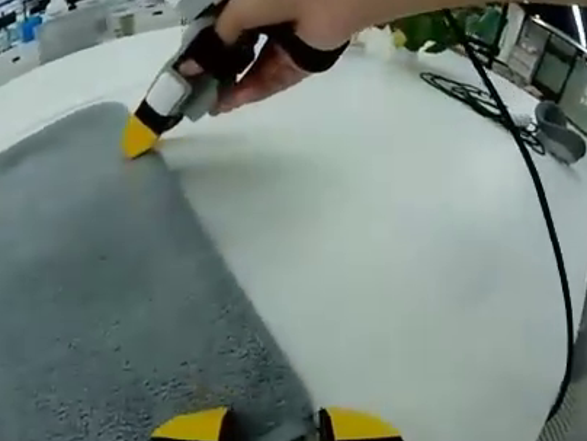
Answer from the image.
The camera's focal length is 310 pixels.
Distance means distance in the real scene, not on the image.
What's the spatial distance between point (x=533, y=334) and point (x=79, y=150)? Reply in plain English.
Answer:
About 0.416 metres.
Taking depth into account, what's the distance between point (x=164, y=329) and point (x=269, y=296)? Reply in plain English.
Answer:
0.058 metres
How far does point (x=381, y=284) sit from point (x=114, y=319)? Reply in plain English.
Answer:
Around 0.151 metres, point to point.
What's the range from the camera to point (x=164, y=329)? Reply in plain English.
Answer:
It's about 0.135 metres away.
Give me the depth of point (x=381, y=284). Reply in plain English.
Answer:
0.174 metres, roughly.
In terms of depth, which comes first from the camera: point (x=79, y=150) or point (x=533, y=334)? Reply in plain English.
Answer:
Point (x=533, y=334), by the look of it.
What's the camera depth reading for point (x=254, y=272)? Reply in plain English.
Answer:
About 0.170 metres.
